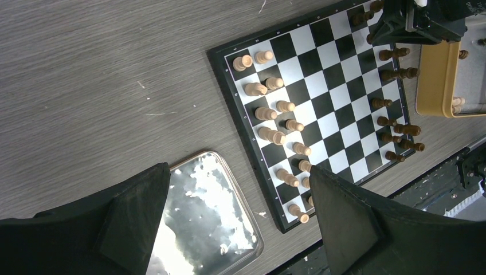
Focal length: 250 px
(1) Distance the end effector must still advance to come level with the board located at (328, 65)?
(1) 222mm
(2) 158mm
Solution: (1)
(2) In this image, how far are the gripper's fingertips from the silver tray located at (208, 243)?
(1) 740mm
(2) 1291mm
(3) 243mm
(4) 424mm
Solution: (3)
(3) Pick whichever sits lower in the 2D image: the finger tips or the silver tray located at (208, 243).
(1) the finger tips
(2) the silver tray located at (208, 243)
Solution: (2)
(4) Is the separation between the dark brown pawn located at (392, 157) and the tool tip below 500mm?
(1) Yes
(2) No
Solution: (1)
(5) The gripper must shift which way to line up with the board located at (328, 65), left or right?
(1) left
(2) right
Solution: (2)
